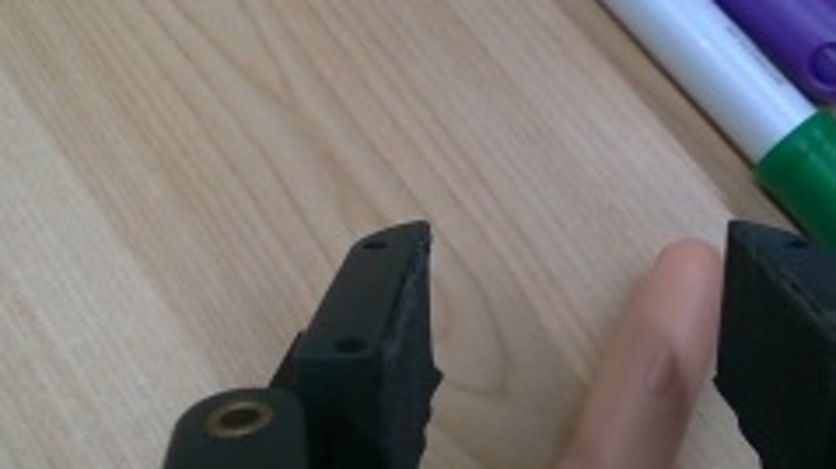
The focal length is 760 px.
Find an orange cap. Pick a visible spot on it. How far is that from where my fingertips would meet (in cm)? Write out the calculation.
Where the fingertips would meet: pixel (572, 286), depth ≈ 11.2 cm
Orange cap: pixel (655, 362), depth ≈ 12.3 cm
Ahead = object depth - fingertip depth = 12.3 - 11.2 = 1.1 cm
Right of the fingertips ≈ 1.4 cm
Down from the fingertips ≈ 1.3 cm
Distance = √(ahead² + right² + down²) = √(1.1² + 1.4² + 1.3²) = 2.2 cm
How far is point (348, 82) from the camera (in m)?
0.15
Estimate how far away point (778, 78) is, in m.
0.14
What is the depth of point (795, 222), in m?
0.14
